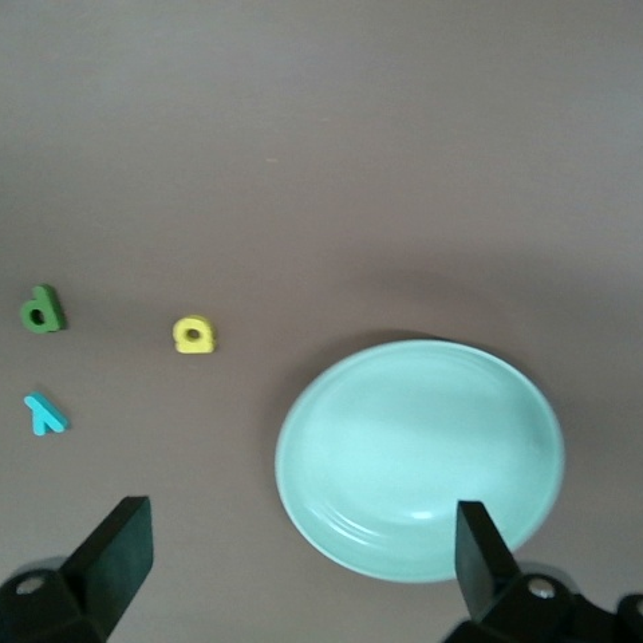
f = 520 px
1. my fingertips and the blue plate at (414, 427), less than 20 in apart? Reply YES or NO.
YES.
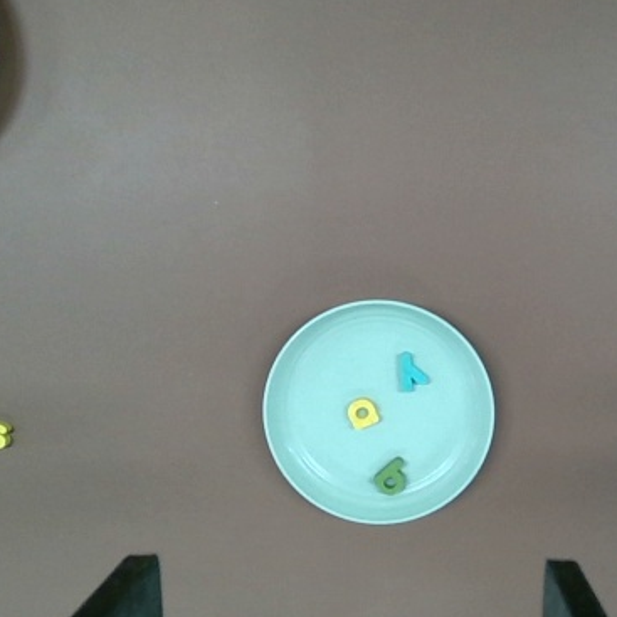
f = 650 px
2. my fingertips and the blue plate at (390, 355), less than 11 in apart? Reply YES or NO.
NO.
